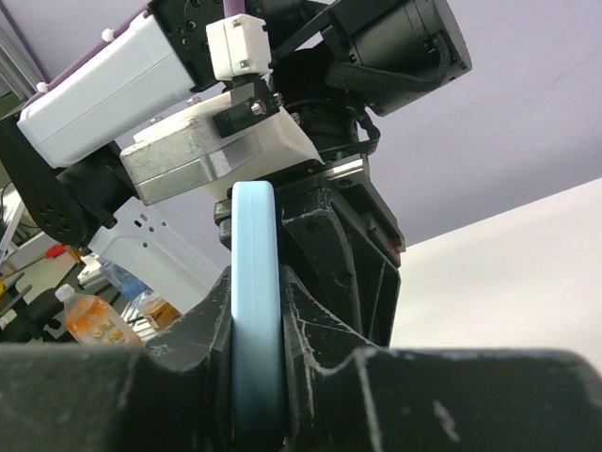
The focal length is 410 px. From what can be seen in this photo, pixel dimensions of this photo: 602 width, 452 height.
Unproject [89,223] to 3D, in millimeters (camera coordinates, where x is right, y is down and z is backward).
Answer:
(-194, -2, -358)

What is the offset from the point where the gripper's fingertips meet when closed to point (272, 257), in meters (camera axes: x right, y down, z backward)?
(0.007, -0.009, 0.037)

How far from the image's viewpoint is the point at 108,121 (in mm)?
290

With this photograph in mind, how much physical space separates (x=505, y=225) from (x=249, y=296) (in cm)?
60.0

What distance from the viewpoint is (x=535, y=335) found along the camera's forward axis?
457 millimetres

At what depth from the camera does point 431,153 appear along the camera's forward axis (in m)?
0.660

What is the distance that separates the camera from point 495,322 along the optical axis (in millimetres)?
493

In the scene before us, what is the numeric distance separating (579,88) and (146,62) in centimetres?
60.5

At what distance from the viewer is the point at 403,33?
20.3cm

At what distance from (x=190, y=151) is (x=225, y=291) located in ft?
0.175

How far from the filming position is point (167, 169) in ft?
0.464

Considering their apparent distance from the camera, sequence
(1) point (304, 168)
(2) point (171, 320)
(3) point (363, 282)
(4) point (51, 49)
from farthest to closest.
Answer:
(2) point (171, 320) > (4) point (51, 49) > (3) point (363, 282) > (1) point (304, 168)

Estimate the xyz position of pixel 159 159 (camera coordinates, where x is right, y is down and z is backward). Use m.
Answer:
(-0.050, -0.024, -0.141)

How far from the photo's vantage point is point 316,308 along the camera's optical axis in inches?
3.91

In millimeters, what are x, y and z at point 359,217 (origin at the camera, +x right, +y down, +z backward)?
(30, -5, -212)

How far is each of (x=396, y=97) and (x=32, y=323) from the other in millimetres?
2800

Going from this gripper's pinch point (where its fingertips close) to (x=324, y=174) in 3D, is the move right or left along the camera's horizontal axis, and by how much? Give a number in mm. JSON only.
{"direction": "right", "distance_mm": 26}

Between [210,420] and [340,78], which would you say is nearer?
[210,420]

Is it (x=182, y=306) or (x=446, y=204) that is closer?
(x=182, y=306)

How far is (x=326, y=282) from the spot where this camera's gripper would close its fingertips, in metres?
0.052

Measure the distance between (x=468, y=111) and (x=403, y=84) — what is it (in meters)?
0.463

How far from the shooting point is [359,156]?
0.582 ft

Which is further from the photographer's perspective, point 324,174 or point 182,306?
point 182,306

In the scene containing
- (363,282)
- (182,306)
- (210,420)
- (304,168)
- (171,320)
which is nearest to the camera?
(210,420)

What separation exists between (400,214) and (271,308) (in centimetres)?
64.4

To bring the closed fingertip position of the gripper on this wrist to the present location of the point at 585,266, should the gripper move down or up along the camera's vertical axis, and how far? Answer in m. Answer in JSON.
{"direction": "down", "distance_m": 0.029}

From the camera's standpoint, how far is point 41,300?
2.487 m
